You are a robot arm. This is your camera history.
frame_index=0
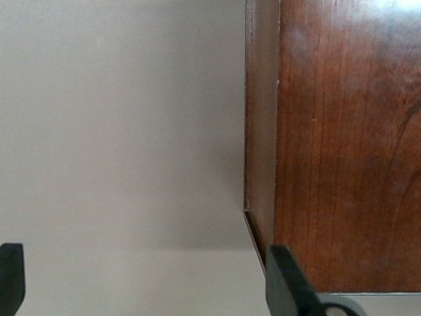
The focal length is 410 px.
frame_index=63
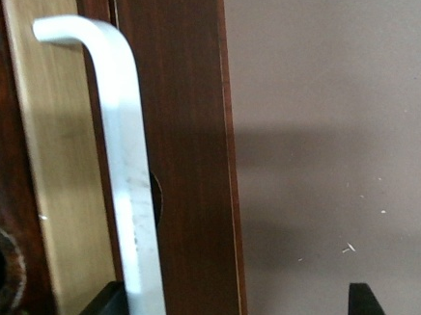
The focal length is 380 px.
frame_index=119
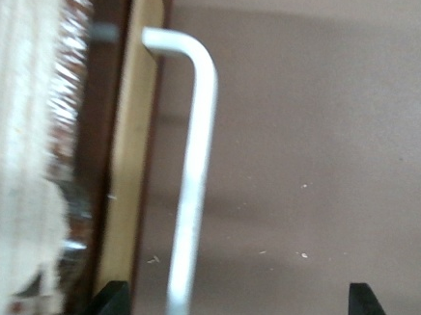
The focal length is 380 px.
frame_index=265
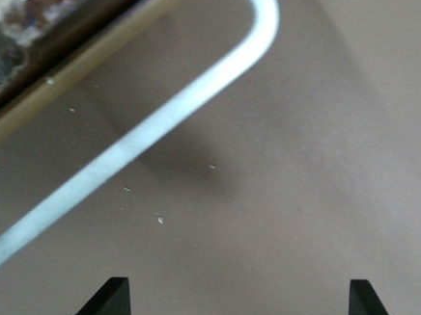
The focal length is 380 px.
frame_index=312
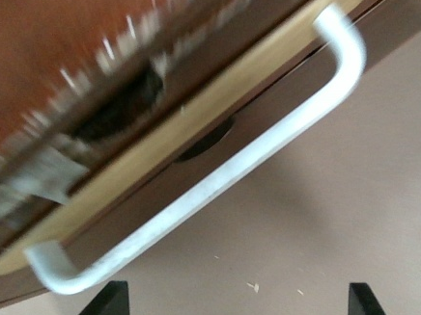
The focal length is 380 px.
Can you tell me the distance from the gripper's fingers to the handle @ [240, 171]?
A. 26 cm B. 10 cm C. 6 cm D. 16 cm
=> C
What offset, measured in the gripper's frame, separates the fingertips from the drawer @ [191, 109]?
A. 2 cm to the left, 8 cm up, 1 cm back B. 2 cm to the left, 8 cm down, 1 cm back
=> A
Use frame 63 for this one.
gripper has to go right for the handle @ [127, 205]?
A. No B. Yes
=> A
